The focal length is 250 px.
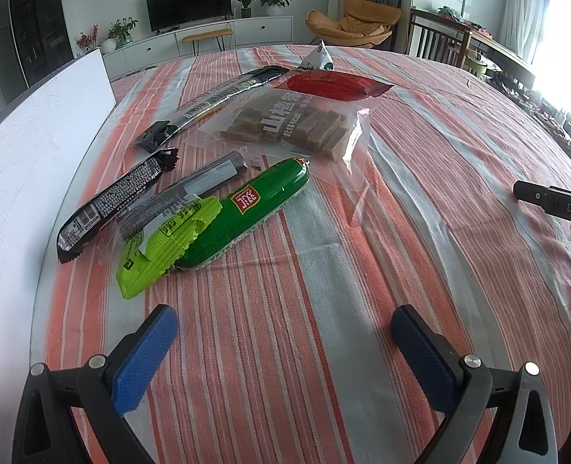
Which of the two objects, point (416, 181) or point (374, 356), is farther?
point (416, 181)

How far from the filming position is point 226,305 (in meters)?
0.117

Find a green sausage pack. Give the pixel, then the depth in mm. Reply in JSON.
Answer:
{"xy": [238, 215], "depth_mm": 124}

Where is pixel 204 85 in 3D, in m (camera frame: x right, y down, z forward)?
(-0.109, -0.200, 0.290)

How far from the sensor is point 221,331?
0.109 meters

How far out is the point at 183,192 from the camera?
14.4 centimetres

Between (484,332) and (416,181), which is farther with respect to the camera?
(416,181)

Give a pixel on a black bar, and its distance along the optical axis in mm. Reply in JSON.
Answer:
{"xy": [112, 203], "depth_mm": 135}

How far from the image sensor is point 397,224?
0.147 metres

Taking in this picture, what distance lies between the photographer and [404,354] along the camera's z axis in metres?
0.091

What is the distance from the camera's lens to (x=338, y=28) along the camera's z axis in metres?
1.654

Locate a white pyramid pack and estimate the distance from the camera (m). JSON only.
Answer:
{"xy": [318, 58], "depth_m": 0.286}

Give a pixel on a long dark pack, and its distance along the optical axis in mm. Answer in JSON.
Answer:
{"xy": [206, 104], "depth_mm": 224}

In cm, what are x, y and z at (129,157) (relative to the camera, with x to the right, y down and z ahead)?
(-14.2, -6.8, 19.3)

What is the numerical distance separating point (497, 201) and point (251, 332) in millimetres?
226

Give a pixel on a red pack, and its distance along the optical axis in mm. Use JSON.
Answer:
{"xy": [332, 84], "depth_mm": 200}

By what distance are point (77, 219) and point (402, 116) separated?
31.3cm

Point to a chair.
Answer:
[360, 20]

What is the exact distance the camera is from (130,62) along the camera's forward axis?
1.831m

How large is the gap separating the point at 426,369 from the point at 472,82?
2.362 ft

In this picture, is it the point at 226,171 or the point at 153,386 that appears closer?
the point at 153,386

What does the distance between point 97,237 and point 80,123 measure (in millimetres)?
168

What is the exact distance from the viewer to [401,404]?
86mm
